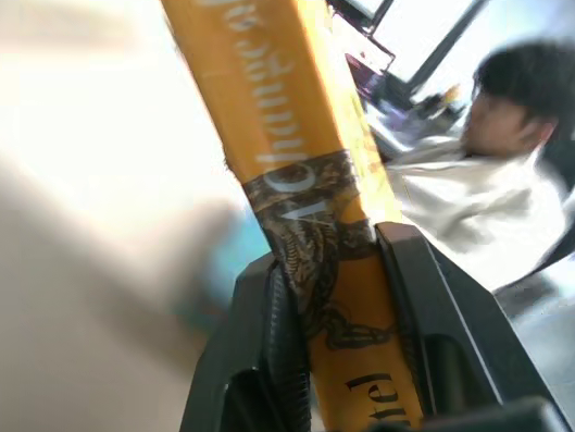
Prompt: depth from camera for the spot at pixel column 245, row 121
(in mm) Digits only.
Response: 74

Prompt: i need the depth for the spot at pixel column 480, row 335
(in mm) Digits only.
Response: 62

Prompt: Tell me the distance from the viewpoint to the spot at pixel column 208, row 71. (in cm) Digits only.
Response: 7.4

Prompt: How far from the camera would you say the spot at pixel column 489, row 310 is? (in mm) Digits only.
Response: 66

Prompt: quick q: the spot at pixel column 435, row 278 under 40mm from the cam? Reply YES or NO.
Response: NO

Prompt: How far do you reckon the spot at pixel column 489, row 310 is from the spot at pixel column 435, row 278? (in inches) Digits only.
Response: 0.4

